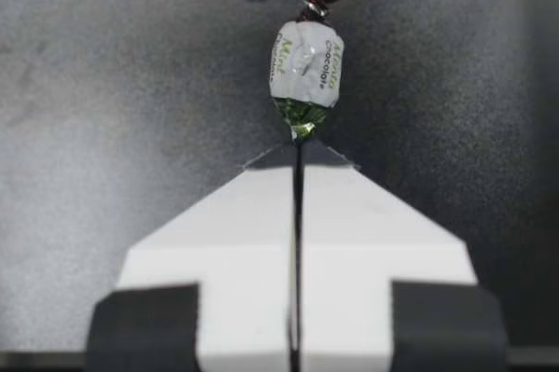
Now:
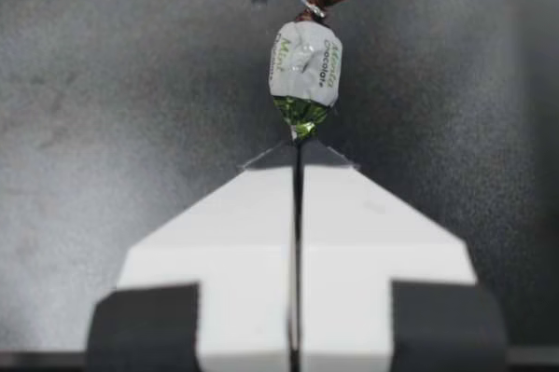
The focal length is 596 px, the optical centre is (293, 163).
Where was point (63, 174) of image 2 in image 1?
[36, 153]
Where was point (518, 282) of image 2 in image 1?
[515, 271]
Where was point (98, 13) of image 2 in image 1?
out of view
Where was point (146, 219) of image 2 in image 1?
[126, 202]
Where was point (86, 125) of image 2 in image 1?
[59, 99]
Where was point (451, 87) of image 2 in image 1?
[450, 62]
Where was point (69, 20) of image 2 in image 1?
out of view
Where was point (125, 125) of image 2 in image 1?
[101, 100]
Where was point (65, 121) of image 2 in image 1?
[37, 95]
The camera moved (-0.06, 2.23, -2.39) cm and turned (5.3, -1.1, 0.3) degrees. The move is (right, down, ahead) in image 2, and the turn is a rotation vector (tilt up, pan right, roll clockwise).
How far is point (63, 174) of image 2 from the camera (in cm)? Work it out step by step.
Match in image 1: (36, 153)
Lens distortion: small
Without the rotation = (36, 153) rotated by (-5.3, 1.1, -0.3) degrees = (49, 209)
Shift in y = 209 - 174 = 35 px
Pixels from centre = 209 - 163 = 46 px
Depth = (focal length × move down - pixels from centre × move ahead) / shift = (596 × 2.23 - 46 × (-2.39)) / 35 = (1329.08 - (-109.94)) / 35 = 1439.02 / 35 = 41.1 cm
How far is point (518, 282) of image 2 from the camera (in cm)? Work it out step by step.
Match in image 1: (515, 271)
Lens distortion: small
Without the rotation = (515, 271) rotated by (-5.3, 1.1, -0.3) degrees = (534, 329)
Shift in y = 329 - 282 = 47 px
Pixels from centre = 329 - 163 = 166 px
Depth = (focal length × move down - pixels from centre × move ahead) / shift = (596 × 2.23 - 166 × (-2.39)) / 47 = (1329.08 - (-396.74)) / 47 = 1725.82 / 47 = 36.7 cm
